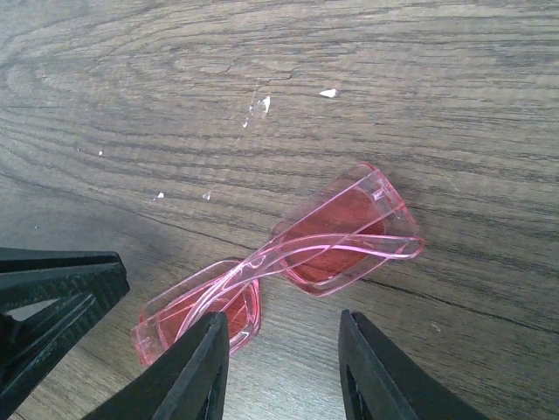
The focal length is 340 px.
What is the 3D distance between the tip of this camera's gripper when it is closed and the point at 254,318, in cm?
7.7

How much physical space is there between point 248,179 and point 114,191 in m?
0.10

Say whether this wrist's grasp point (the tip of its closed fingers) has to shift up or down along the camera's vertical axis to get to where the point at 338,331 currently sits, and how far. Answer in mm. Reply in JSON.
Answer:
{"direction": "down", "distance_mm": 20}

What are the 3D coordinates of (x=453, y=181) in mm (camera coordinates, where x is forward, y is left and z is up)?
(152, -79, 13)

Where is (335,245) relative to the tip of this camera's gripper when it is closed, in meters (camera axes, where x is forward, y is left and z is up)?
(0.068, -0.026, 0.018)

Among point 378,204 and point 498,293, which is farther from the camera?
point 378,204

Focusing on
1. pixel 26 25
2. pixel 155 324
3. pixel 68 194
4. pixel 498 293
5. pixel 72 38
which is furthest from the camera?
pixel 26 25

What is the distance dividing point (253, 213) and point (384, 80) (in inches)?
3.84

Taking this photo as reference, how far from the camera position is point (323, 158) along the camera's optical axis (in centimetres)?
17.8

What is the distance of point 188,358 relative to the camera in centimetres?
6.7

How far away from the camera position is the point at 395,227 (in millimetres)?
156

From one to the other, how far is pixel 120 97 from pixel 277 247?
17.0 cm

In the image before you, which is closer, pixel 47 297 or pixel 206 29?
pixel 47 297

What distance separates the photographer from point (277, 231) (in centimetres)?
17.6

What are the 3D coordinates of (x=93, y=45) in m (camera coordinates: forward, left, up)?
(0.277, 0.151, 0.134)

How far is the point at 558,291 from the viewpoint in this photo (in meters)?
0.13

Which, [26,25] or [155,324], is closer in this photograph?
[155,324]

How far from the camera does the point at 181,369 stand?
0.06 meters

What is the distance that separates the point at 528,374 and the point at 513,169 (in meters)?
0.08

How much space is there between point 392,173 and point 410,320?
6.7cm

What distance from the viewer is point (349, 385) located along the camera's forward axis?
82 millimetres

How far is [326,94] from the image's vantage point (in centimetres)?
18.7

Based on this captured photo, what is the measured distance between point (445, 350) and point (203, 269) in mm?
122

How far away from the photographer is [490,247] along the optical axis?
14.0 centimetres

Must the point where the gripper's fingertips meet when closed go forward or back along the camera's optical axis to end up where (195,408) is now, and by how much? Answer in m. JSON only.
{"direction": "back", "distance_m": 0.034}

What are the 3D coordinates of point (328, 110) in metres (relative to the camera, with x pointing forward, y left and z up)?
(0.183, -0.027, 0.053)

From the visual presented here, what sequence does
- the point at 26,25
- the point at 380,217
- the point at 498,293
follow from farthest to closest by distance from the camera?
the point at 26,25 → the point at 380,217 → the point at 498,293
